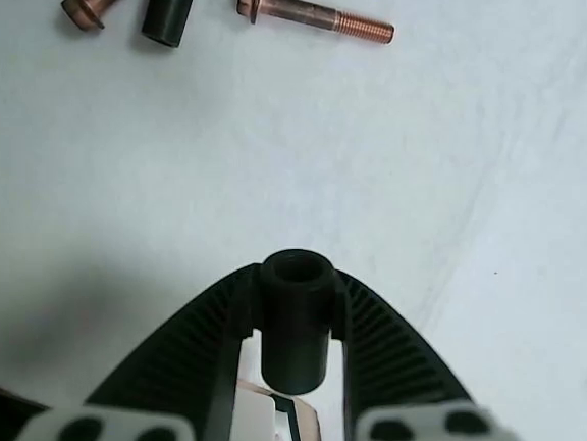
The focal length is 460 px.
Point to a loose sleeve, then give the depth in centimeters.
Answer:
(171,5), 20.4 centimeters

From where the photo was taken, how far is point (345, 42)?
222 mm

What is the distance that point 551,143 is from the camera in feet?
0.759

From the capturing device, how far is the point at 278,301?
123 millimetres

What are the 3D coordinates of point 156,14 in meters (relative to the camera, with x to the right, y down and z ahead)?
(-0.060, -0.090, 0.205)

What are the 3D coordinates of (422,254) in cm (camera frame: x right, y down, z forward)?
(6.8, 1.8, 24.1)

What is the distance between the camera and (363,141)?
23.0 cm

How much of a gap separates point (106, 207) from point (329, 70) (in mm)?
130

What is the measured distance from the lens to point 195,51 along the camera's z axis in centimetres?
22.2

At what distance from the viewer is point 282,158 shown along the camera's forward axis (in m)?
0.231

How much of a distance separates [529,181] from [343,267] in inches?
4.18

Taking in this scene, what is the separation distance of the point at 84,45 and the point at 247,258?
12.8 centimetres

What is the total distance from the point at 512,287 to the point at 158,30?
8.57 inches

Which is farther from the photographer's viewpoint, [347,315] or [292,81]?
[292,81]

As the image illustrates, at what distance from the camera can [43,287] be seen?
0.240 m

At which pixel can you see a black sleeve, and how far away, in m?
(295, 324), 0.126 m

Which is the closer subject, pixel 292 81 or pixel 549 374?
pixel 292 81

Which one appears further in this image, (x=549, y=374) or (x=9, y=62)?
(x=549, y=374)

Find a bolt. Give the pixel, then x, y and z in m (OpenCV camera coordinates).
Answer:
[318,13], at (0.012, -0.095, 0.212)

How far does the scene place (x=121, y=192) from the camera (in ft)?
0.763
